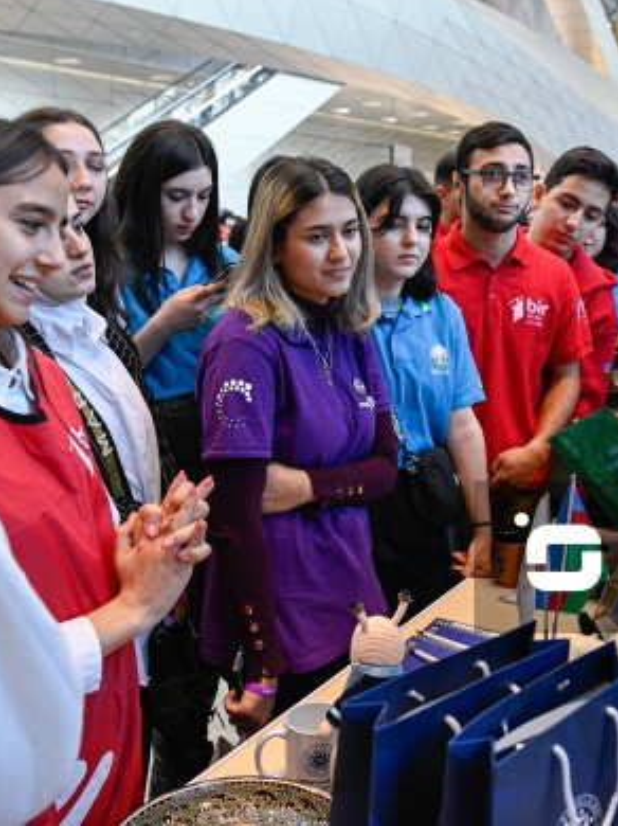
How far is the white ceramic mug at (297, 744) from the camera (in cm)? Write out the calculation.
Opposite edges: (312, 702), (312, 785)
Actual size ≈ 11.6 cm
Size in the image = 785 − 702 = 83 px
Focal length ≈ 930 px
Depth = focal length × actual size / size in the image = 930 × 11.6 / 83 = 130.0 cm
